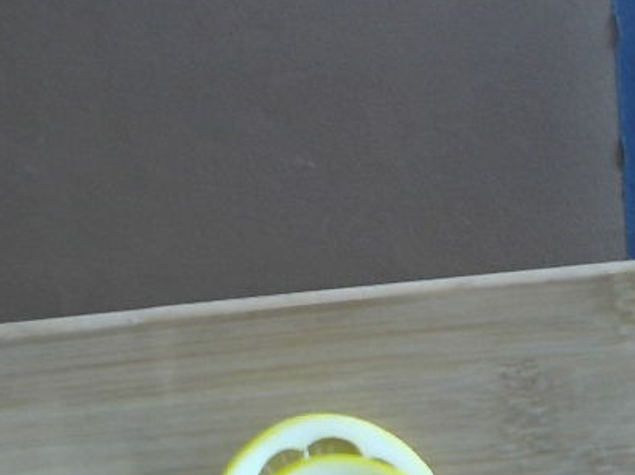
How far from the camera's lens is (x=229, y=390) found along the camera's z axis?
0.179 meters

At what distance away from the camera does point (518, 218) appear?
0.657 ft

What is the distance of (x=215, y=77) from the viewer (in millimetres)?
197

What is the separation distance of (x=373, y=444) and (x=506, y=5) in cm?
12.0

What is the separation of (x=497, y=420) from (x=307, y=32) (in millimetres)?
111

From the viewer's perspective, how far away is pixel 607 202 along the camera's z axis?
0.201m

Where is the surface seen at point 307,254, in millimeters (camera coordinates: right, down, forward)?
(-3, 5, 199)

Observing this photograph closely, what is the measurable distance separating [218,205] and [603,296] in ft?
0.325

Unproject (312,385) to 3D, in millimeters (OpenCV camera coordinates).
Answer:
(-1, 36, 180)

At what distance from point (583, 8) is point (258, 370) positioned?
0.423ft

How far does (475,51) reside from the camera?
0.200 m

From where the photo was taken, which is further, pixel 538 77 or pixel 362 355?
pixel 538 77

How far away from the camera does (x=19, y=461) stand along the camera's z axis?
17.7 centimetres

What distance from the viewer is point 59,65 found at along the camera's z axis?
0.643ft

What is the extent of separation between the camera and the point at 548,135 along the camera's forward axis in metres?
0.200

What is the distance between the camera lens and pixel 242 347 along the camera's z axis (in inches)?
7.05

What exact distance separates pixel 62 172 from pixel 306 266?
0.233 feet

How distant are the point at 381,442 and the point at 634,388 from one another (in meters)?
0.062

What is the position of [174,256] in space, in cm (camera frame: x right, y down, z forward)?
(-3.9, 0.5, 19.7)
